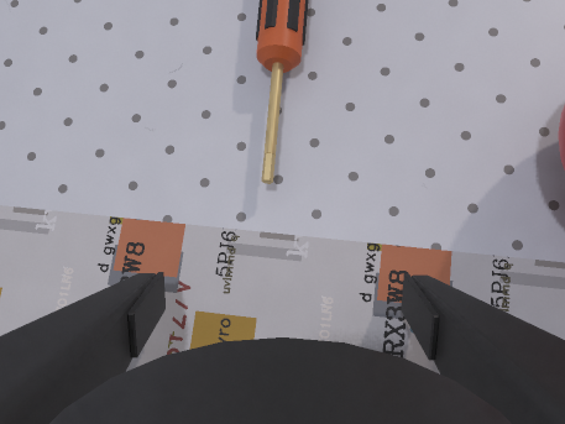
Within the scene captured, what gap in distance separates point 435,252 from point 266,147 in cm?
6.8

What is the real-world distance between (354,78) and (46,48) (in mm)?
123

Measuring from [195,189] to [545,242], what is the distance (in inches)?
4.84

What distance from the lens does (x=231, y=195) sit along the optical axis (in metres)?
0.186

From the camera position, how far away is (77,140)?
198 millimetres

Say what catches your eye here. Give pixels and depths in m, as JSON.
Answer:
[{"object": "screwdriver", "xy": [281, 30], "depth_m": 0.183}]

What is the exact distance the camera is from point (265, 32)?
0.607 ft

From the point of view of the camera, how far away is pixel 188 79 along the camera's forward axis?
0.658 ft

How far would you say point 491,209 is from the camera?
0.578 ft

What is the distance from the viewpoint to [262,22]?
0.616 feet

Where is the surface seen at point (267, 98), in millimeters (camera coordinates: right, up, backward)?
(-6, 43, -195)

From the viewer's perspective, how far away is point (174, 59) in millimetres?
203

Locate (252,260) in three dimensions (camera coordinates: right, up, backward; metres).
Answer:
(-0.010, -0.017, -0.179)

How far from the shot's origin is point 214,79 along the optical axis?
0.199 metres

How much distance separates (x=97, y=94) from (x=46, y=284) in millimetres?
75
